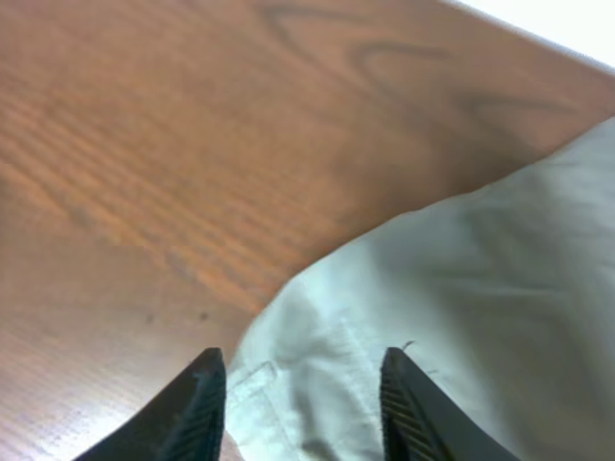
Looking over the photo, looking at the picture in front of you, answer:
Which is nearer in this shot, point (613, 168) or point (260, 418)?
point (260, 418)

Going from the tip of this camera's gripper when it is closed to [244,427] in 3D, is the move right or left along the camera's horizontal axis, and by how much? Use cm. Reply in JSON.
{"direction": "left", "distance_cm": 4.2}

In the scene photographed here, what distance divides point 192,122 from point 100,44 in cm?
11.1

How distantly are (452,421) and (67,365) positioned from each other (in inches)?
11.49

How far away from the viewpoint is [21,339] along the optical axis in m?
0.282

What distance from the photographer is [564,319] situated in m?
0.319

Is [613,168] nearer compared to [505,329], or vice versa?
[505,329]

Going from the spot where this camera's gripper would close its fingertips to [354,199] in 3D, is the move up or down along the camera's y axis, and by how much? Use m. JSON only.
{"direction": "up", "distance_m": 0.059}

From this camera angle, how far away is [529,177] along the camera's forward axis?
1.151 ft

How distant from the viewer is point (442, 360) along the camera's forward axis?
302 mm

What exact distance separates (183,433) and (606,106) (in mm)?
452

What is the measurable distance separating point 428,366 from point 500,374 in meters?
0.054

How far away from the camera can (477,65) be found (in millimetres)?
379

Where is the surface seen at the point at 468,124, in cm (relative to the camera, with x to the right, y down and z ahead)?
(13.9, -9.2, 36.0)

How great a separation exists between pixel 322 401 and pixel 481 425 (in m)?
0.114

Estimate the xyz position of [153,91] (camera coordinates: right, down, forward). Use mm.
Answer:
(-129, -116, 344)

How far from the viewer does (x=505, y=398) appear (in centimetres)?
29.8

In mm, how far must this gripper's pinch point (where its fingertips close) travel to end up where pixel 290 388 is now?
207

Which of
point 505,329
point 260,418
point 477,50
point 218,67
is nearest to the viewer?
point 260,418

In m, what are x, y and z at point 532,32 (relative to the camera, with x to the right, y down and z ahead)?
(0.212, -0.187, 0.390)

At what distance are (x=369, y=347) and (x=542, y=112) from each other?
26.2cm

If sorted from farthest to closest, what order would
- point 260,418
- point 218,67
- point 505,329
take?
point 218,67, point 505,329, point 260,418

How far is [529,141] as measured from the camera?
360mm

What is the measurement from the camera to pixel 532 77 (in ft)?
1.246

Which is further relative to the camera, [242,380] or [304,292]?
[304,292]

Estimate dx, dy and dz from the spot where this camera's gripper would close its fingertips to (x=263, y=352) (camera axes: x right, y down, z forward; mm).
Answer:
(-30, 51, 197)

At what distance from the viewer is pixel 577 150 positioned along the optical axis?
0.362m
